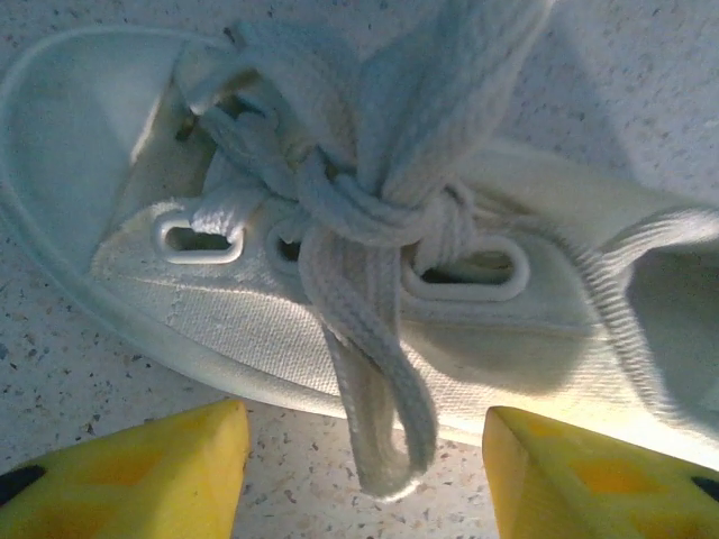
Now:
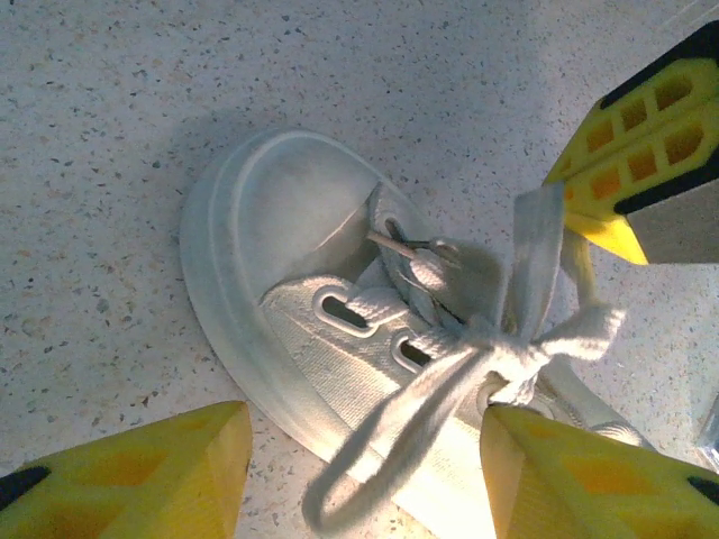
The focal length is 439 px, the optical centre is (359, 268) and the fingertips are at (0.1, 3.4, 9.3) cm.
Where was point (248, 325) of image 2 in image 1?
[97, 309]
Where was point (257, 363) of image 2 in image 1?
[139, 349]
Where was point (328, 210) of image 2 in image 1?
[119, 118]
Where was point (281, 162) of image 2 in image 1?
[29, 87]
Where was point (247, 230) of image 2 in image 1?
[29, 195]
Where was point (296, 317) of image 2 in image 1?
[142, 275]
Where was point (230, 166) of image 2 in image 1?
out of view
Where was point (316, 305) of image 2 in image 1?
[160, 249]
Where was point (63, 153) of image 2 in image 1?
out of view
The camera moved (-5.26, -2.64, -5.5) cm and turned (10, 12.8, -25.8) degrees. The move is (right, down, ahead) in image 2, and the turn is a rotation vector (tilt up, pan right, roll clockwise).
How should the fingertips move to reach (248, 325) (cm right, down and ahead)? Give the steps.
In image 1: (97, 309)
Lens distortion: small
Without the rotation = (97, 309) rotated by (-10, -12.8, 25.8) degrees = (-68, 233)
Parallax in x = -68 - 248 = -316 px
Pixels from centre = -68 - 359 = -427 px
Depth = (focal length * move right - pixels from centre * move ahead) / parallax = (439 * (-5.26) - (-427) * (-5.5)) / (-316) = (-2309.14 - 2348.5) / (-316) = -4657.64 / (-316) = 14.7 cm
Right of the camera = (x - centre x) * depth / focal length = (248 - 359) * 14.7 / 439 = -3.7 cm
Down from the camera = (y - centre y) * depth / focal length = (325 - 268) * 14.7 / 439 = 1.9 cm
Offset = (right, down, depth) - fingertips = (-3.7, 1.9, 14.7) - (0.1, 3.4, 9.3) = (-3.8, -1.5, 5.4) cm
Would the fingertips close on that exact spot? no
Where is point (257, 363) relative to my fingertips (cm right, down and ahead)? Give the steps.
In image 1: (139, 349)
Lens distortion: small
Without the rotation = (139, 349) rotated by (-10, -12.8, 25.8) degrees = (-45, 298)
Parallax in x = -45 - 257 = -302 px
Pixels from centre = -45 - 359 = -404 px
Depth = (focal length * move right - pixels from centre * move ahead) / parallax = (439 * (-5.26) - (-404) * (-5.5)) / (-302) = (-2309.14 - 2222) / (-302) = -4531.14 / (-302) = 15.0 cm
Right of the camera = (x - centre x) * depth / focal length = (257 - 359) * 15.0 / 439 = -3.5 cm
Down from the camera = (y - centre y) * depth / focal length = (363 - 268) * 15.0 / 439 = 3.2 cm
Offset = (right, down, depth) - fingertips = (-3.5, 3.2, 15.0) - (0.1, 3.4, 9.3) = (-3.6, -0.2, 5.7) cm
Would the fingertips close on that exact spot? no
